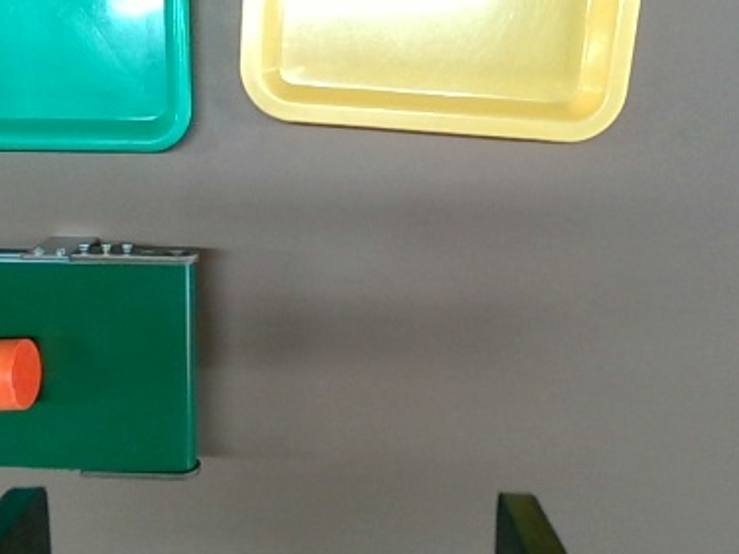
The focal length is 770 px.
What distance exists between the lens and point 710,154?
56.0 centimetres

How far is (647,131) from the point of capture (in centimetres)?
55.3

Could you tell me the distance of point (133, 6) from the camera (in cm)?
51.8

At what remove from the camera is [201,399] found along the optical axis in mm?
592

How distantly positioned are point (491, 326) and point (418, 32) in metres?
0.224

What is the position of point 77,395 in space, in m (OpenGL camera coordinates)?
(-0.200, -0.081, -0.519)

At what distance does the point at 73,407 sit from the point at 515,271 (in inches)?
13.02

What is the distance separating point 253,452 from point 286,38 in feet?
1.041

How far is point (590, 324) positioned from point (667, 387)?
0.081 meters

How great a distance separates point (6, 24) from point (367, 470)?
1.405 ft

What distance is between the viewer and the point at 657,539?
63.7 cm

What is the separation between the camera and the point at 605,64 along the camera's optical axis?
52.8 centimetres

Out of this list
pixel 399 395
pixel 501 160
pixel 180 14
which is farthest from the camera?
pixel 399 395

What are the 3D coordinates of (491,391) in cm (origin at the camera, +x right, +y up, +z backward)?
(9.3, -8.7, -59.9)

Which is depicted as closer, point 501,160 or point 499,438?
point 501,160

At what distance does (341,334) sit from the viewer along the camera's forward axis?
58.3cm

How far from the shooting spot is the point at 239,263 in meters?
0.567

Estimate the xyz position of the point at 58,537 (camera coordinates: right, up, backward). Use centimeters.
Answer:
(-25.4, -21.2, -61.9)

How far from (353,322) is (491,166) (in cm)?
15.4

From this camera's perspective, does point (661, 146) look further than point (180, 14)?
Yes

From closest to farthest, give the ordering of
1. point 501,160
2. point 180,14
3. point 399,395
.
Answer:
point 180,14
point 501,160
point 399,395

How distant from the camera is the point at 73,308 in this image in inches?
19.83
